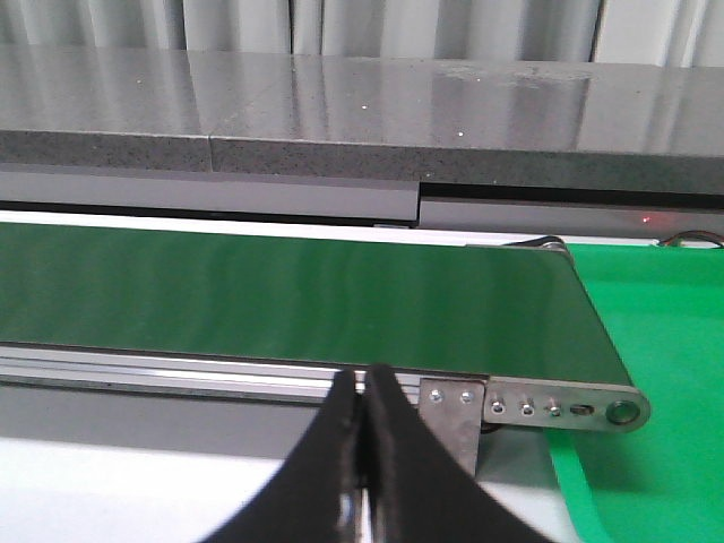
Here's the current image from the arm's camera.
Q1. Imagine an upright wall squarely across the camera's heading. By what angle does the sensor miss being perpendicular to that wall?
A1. about 60°

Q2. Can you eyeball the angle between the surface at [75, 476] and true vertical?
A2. about 90°

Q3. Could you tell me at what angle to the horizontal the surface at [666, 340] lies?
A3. about 1°

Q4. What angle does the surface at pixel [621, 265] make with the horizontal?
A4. about 72°

